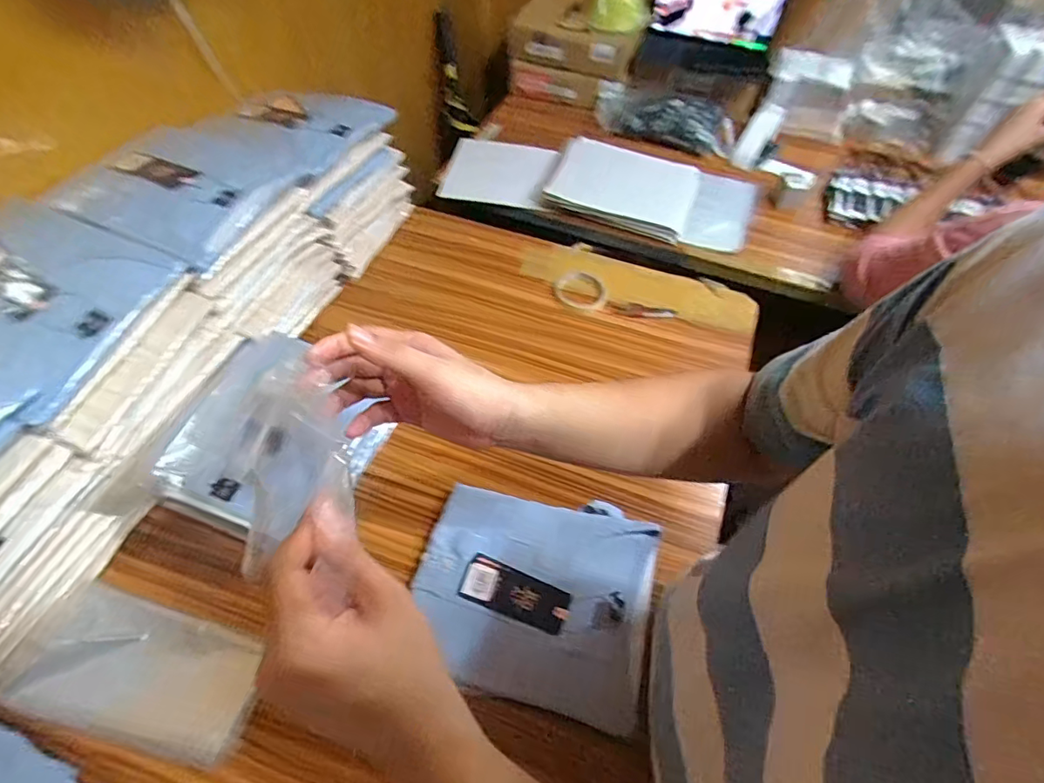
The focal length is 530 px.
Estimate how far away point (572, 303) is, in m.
0.875
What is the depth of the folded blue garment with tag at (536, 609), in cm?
59.3
